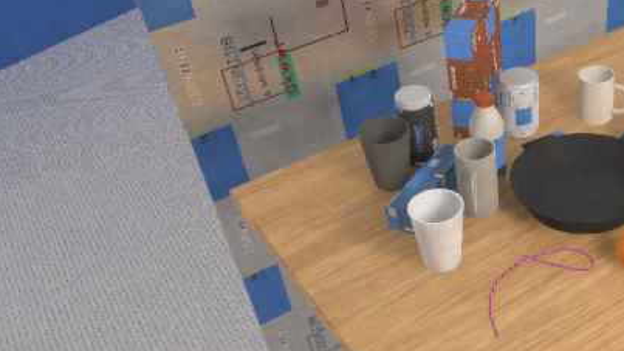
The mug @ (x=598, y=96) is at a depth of 1.30 m.
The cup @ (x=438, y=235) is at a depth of 1.05 m.
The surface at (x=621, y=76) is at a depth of 1.45 m.
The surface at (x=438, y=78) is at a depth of 1.67 m.
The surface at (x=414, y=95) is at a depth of 1.27 m.
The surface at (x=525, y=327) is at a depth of 0.99 m.
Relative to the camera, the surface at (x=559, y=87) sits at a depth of 1.46 m.
